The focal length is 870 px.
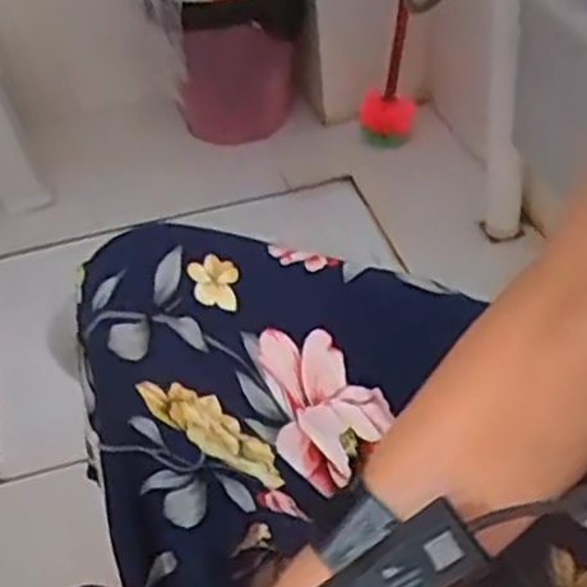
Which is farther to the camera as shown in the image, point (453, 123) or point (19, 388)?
point (19, 388)

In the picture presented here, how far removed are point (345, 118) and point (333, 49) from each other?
137 millimetres

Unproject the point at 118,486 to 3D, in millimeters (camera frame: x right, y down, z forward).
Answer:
(-106, 117, 530)

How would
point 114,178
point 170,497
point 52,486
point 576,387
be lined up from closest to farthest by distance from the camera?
point 576,387 < point 170,497 < point 52,486 < point 114,178

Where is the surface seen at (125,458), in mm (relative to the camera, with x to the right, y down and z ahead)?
(-100, 98, 521)

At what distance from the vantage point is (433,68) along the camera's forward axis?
147.4 centimetres

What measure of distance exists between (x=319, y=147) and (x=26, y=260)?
566 mm

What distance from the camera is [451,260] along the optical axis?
1270 millimetres

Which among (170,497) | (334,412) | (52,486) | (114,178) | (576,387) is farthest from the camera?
(114,178)

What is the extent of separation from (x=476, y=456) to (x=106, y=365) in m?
0.227

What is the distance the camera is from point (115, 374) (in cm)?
49.4

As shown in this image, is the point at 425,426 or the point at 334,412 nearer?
the point at 425,426

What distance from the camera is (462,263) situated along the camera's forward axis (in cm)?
126.5

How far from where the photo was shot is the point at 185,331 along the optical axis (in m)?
0.465

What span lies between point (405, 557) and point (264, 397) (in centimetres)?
14.8

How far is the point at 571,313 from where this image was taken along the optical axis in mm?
349

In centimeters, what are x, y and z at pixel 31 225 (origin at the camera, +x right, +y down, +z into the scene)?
(-41.8, -10.9, 141.0)

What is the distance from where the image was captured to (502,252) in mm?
1252

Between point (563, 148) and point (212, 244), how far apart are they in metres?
0.717

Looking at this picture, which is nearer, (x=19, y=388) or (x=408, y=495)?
(x=408, y=495)

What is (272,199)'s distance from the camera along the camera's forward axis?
144.5cm

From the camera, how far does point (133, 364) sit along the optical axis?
48.7 centimetres

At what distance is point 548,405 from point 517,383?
0.64 inches
